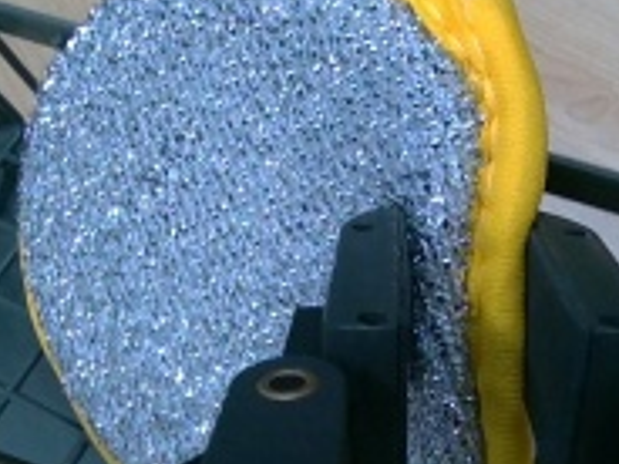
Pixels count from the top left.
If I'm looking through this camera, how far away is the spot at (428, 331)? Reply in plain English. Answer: 98 millimetres, roughly.
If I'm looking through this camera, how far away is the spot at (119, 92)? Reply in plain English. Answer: 133 millimetres, roughly.
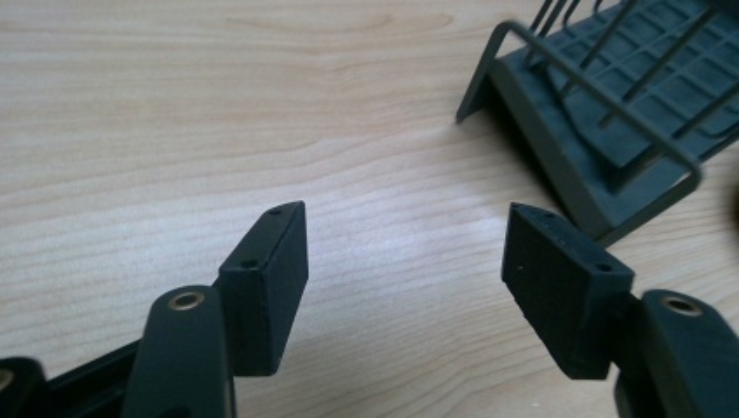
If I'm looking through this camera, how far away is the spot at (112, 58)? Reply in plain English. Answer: 188 millimetres, roughly.
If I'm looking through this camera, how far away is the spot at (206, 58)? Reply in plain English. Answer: 198 millimetres, roughly.
